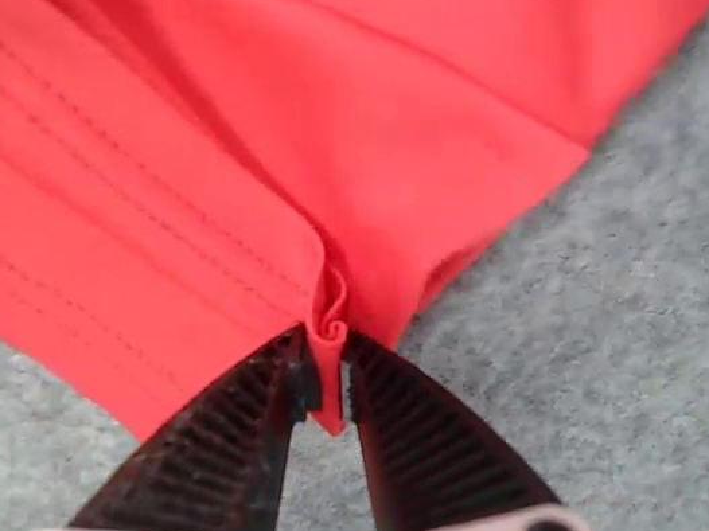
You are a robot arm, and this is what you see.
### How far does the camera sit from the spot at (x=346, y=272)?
Its depth is about 5.1 in.

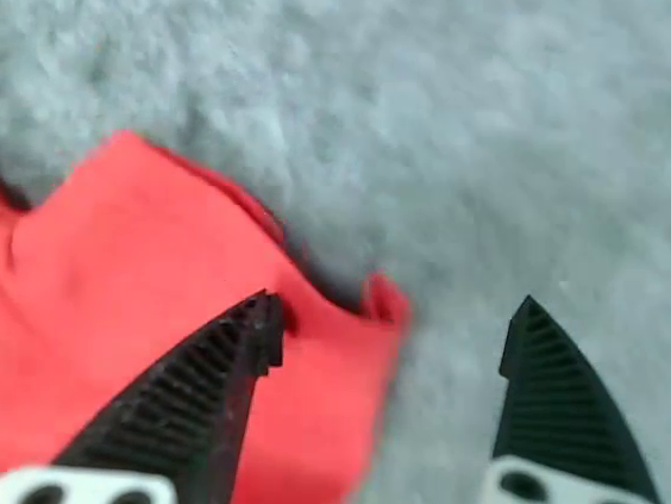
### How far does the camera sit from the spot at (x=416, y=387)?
Its depth is about 6.5 in.

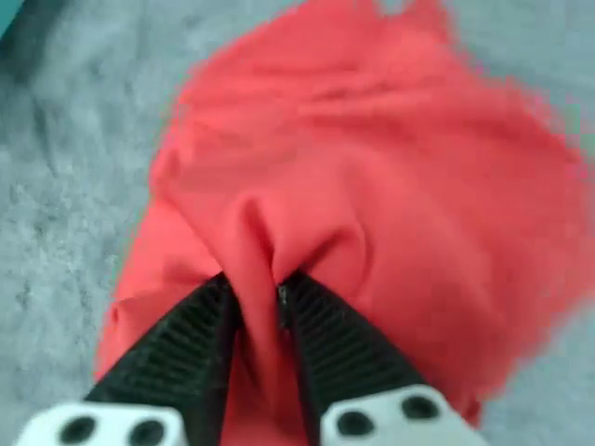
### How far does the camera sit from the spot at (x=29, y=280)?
Its depth is about 7.6 in.

